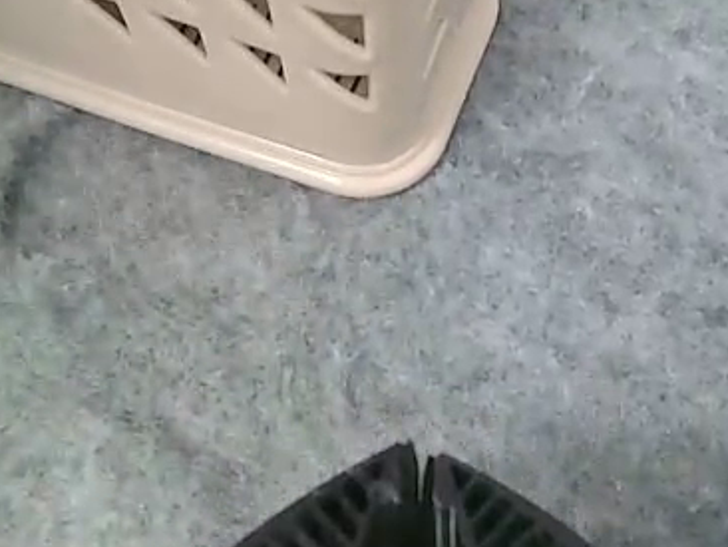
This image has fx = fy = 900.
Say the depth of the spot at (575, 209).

roughly 8.4 inches

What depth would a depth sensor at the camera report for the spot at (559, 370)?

roughly 7.7 inches

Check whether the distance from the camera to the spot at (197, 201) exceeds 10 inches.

nope

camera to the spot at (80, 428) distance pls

roughly 7.4 inches

